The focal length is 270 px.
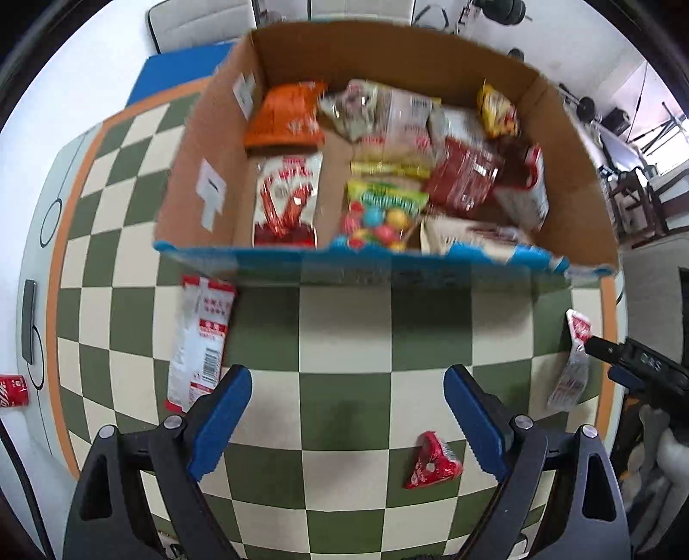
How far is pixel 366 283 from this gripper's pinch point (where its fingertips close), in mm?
89

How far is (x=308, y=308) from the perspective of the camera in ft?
0.723

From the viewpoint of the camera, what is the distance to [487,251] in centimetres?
11.3

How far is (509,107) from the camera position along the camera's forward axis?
0.643 feet

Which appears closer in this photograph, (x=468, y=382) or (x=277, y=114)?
(x=468, y=382)

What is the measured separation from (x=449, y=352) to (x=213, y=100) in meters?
0.289

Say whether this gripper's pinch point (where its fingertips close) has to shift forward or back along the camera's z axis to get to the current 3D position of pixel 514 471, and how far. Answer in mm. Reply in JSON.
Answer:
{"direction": "back", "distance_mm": 84}

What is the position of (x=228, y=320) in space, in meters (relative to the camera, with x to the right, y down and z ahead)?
(-0.102, 0.026, 0.215)

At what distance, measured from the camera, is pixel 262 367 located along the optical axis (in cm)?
21.0

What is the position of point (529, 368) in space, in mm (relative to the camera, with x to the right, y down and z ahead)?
(189, 79, 215)

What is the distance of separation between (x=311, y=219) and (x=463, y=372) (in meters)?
0.165

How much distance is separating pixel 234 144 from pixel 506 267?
9.21 inches

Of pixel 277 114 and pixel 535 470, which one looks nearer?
pixel 535 470

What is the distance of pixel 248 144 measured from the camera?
0.716ft

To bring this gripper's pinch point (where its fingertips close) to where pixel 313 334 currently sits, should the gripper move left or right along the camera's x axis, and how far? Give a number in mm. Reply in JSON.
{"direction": "left", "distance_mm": 27}

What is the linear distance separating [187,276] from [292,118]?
7.02 inches

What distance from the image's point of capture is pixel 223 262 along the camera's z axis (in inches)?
5.51

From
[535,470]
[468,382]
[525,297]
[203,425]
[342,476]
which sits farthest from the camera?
[525,297]

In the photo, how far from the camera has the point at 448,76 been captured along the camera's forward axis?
208 mm

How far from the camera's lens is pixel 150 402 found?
0.198 metres

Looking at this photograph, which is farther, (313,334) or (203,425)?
(313,334)

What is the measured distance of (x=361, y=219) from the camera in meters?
0.203

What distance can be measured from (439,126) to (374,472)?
343 mm

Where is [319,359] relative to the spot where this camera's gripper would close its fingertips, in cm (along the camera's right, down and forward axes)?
(-2.1, 2.2, 8.3)

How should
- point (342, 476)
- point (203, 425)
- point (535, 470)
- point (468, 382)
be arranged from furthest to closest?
point (342, 476)
point (468, 382)
point (203, 425)
point (535, 470)

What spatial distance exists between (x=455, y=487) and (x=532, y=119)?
1.343ft

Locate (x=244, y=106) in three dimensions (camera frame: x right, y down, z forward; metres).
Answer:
(-0.098, -0.178, 0.198)
